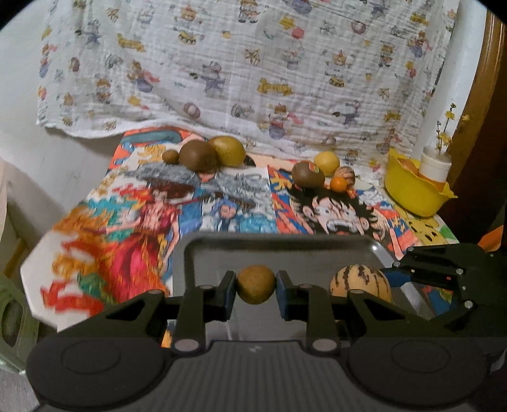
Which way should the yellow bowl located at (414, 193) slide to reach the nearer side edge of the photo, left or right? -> right
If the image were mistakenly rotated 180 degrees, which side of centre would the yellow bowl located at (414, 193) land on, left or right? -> left
